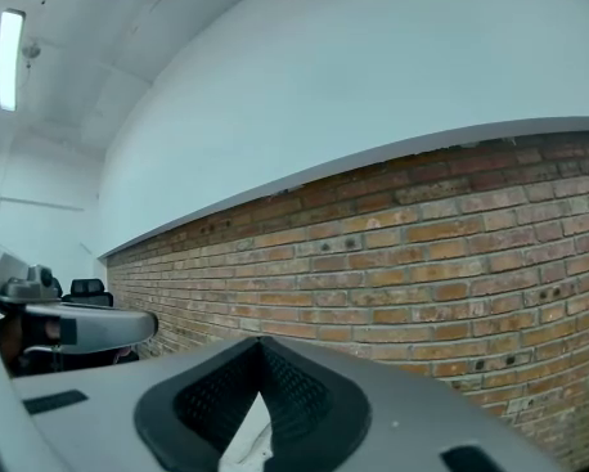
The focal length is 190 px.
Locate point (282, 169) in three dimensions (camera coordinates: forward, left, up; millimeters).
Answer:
(597, 35, 211)

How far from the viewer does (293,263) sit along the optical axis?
0.702 meters

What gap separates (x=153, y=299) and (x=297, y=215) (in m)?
1.257

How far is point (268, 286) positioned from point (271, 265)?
84 millimetres

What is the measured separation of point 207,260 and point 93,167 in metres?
3.171

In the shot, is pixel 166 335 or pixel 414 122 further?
pixel 166 335

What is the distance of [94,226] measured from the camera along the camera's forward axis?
1952 mm

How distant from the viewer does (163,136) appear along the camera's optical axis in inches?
41.33

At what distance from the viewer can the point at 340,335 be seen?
23.49 inches

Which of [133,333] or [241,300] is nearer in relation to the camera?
[133,333]

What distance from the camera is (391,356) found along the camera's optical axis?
1.698ft

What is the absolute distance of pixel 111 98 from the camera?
56.15 inches

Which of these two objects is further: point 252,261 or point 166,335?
point 166,335

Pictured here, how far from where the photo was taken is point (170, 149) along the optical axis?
3.193ft

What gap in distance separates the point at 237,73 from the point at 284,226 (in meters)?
0.788

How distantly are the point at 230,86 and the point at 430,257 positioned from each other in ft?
3.492

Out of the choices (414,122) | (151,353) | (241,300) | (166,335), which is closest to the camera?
(414,122)

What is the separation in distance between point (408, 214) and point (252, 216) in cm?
57.7

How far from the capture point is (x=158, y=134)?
43.37 inches

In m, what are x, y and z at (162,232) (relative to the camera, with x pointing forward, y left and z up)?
(1.065, 0.834, 0.032)

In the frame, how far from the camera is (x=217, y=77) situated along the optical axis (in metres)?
0.842

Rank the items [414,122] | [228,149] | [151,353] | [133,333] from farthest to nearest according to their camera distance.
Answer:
1. [151,353]
2. [228,149]
3. [414,122]
4. [133,333]

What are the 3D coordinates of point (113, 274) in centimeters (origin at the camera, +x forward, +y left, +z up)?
(173.4, 217.5, -45.6)
